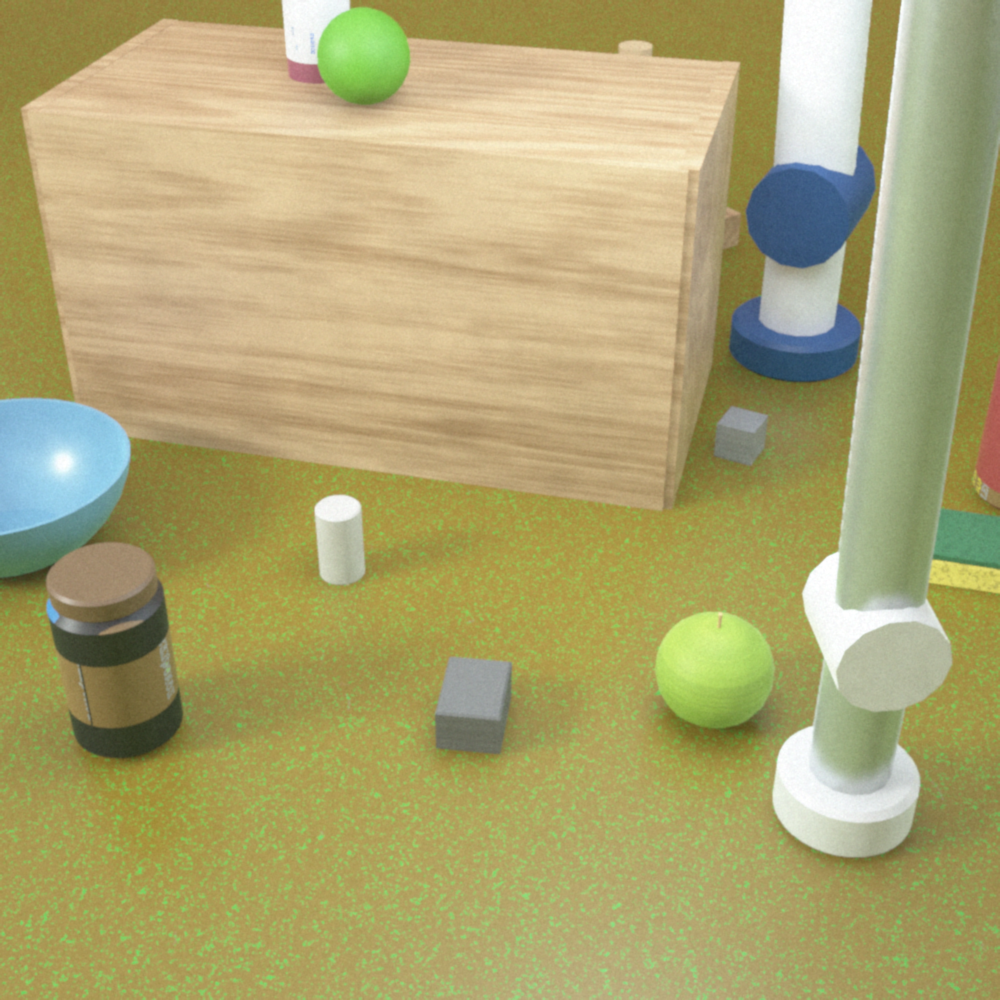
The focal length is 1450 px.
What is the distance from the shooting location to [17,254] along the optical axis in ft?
4.856

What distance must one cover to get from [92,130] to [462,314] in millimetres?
295

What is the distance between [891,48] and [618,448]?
49.56 inches

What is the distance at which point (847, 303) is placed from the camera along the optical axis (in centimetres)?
138.9

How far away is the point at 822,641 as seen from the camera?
2.485 feet

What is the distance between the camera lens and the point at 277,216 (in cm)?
103.9

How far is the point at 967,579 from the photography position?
1008 mm

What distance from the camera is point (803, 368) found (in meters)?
1.248

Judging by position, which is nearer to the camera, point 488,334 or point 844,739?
point 844,739

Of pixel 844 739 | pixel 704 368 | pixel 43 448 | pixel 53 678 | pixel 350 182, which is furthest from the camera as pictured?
pixel 704 368

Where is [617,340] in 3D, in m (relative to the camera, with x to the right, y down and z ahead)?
(0.083, -0.113, 1.026)

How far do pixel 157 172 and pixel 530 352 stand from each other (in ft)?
0.975

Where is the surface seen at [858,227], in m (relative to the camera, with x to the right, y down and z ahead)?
(0.380, -0.289, 1.541)

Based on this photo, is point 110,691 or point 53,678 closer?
point 110,691

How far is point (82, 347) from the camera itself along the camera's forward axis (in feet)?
3.758

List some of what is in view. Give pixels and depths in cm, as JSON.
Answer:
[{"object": "block", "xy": [473, 705], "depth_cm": 86.9}, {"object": "cylinder", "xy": [340, 539], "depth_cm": 99.4}]

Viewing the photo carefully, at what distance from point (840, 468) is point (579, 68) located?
373 mm

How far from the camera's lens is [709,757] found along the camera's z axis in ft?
2.871
